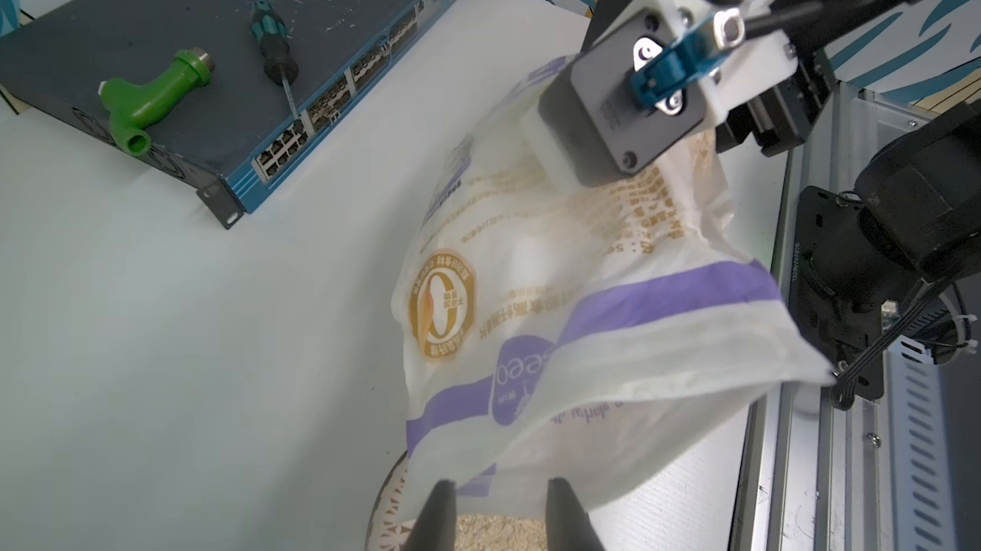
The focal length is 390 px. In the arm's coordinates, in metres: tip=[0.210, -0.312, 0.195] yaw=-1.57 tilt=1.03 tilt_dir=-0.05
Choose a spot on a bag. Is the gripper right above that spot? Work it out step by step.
Bag: at (595, 328)
Going straight down, the gripper lands at: (475, 515)
Offset right in the picture ≈ 0.025 m
Offset up in the picture ≈ 0.035 m
Picture right, in the arm's axes = (cos(yaw), sin(yaw)) = (cos(-1.57), sin(-1.57)) = (0.001, -1.000)
Picture up, in the arm's axes = (-sin(yaw), cos(yaw)) = (1.000, 0.001)
Move = offset right × picture right + offset up × picture up = 0.025 × (0.001, -1.000) + 0.035 × (1.000, 0.001) = (0.035, -0.025) m
New position = tip + move = (0.210, -0.312) + (0.035, -0.025) = (0.245, -0.337) m
Length of the move = √(0.035² + (-0.025)²) = 0.043 m
Lined up (within 0.02 m)? 0.043 ≥ 0.02, so no
